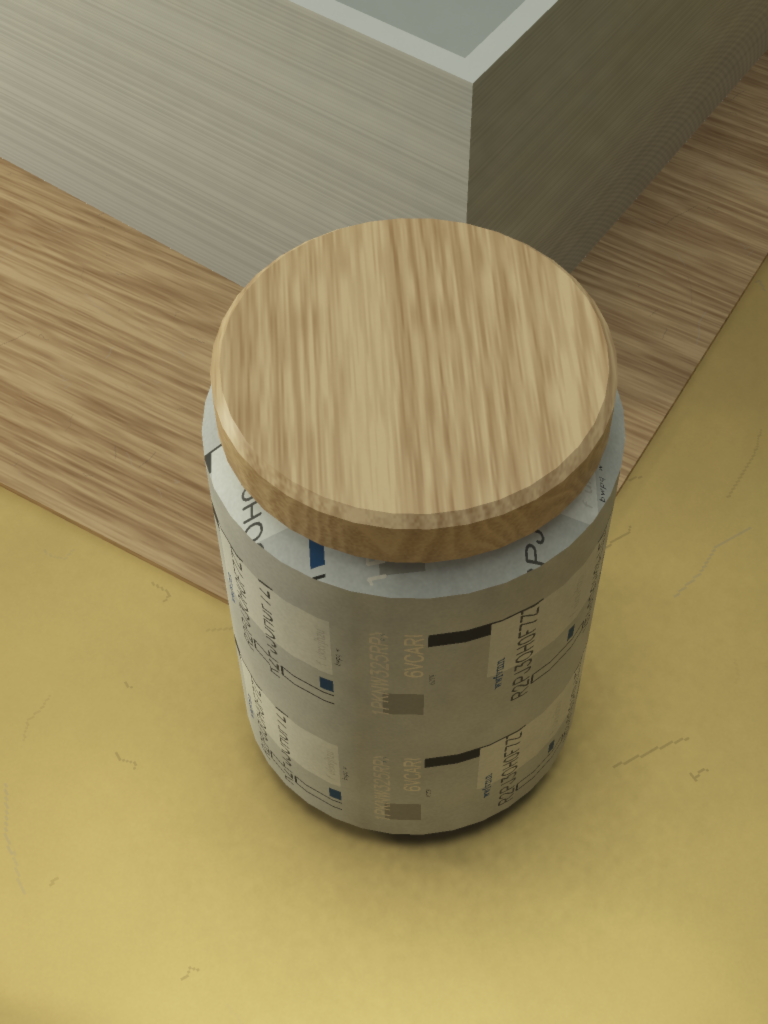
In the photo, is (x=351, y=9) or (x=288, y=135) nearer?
(x=351, y=9)

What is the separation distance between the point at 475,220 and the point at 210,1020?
0.699ft

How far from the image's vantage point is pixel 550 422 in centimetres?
29.5

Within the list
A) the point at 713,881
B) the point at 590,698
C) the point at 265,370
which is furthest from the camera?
the point at 590,698

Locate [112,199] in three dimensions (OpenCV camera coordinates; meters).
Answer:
(-0.089, -0.102, 0.512)

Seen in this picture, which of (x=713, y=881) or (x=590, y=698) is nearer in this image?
(x=713, y=881)

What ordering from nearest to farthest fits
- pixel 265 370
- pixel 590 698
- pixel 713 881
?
pixel 265 370, pixel 713 881, pixel 590 698

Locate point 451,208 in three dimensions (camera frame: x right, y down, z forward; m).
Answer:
(0.018, -0.080, 0.411)

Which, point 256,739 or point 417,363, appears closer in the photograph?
point 417,363

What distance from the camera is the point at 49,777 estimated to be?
15.92 inches

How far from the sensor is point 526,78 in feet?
1.311

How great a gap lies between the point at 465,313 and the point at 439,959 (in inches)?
6.32

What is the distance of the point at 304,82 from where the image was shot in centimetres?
41.2

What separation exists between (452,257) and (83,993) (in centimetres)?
19.4

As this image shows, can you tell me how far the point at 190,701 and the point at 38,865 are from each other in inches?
2.27

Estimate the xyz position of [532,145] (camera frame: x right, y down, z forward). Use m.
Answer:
(0.040, -0.099, 0.424)

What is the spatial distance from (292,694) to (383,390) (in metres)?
0.081

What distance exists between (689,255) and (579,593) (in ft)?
0.702

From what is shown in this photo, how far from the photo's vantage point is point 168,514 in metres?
0.449

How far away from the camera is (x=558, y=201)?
18.19 inches

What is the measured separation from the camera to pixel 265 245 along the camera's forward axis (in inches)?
18.75

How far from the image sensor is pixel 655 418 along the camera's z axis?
0.468 m

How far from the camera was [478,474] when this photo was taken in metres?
0.288
